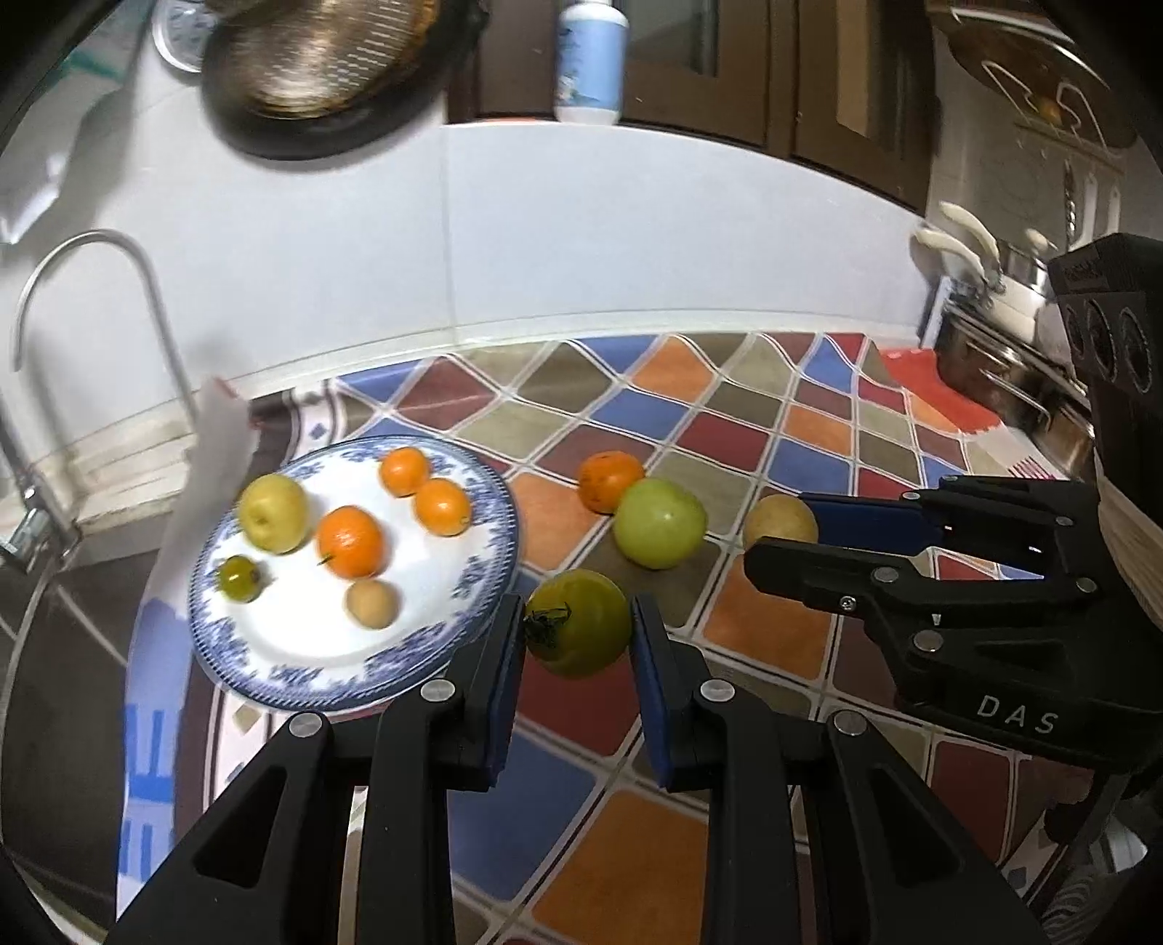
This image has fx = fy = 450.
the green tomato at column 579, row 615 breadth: 29 mm.
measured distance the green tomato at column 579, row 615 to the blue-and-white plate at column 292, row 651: 172 mm.
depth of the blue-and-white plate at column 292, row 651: 186 mm.
